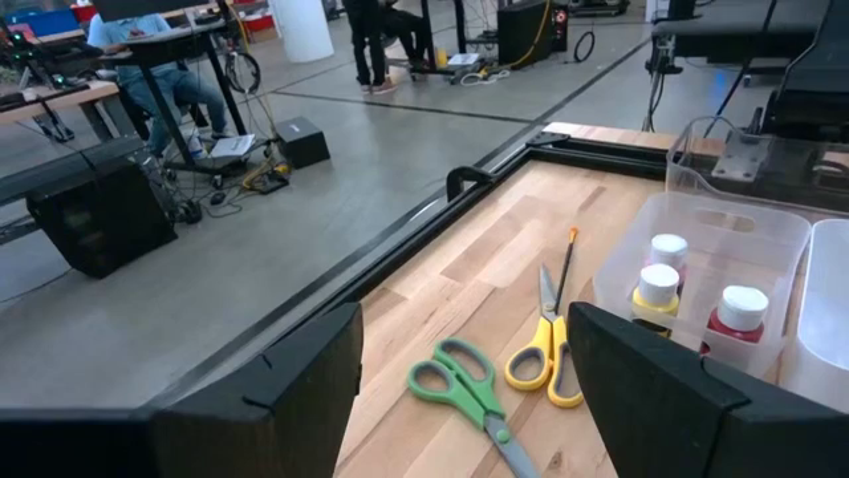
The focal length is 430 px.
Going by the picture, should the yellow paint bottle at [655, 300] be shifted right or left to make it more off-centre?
right

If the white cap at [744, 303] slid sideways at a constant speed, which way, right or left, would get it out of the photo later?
left

